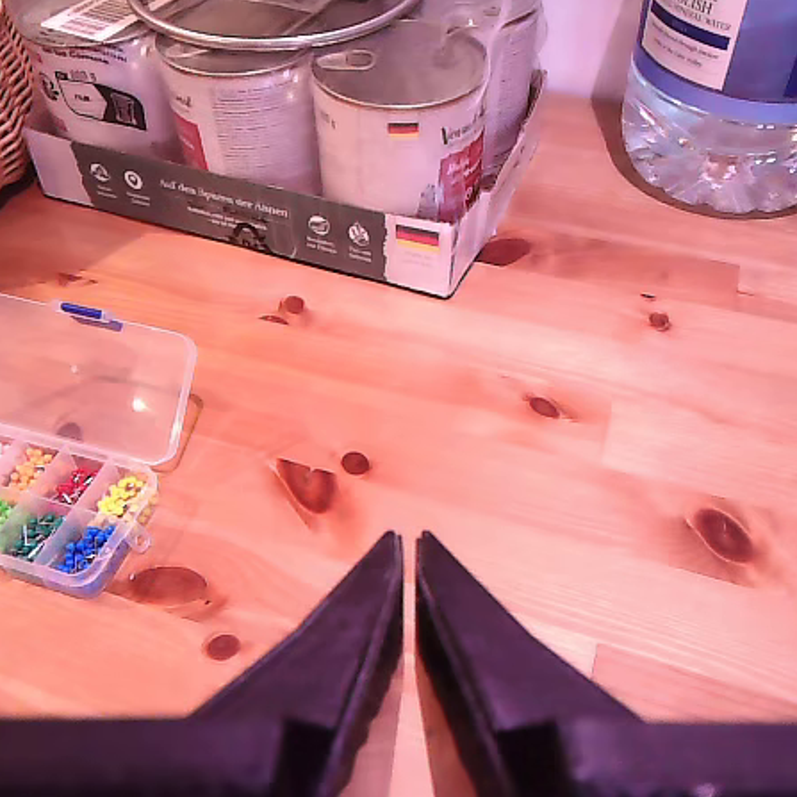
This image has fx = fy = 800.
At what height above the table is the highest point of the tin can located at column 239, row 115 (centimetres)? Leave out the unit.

11.7

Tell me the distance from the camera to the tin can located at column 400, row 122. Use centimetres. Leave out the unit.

42.2

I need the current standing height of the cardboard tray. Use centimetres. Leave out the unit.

4.7

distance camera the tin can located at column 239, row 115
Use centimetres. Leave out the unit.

46.1

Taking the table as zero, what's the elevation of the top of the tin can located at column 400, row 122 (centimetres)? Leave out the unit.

11.8

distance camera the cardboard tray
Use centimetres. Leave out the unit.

47.0

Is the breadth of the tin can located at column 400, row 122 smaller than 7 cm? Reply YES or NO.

NO

